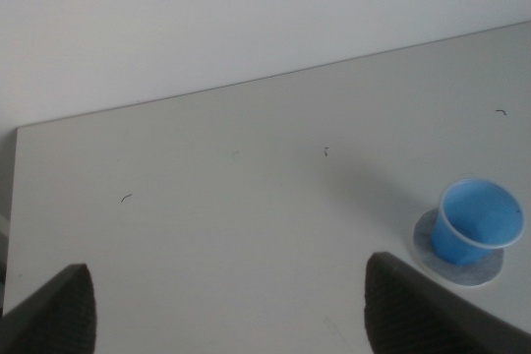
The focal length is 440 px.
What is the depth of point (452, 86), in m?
0.588
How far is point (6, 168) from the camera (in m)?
0.694
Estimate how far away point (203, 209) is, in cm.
53.5
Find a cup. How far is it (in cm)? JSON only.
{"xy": [480, 222], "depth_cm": 43.8}
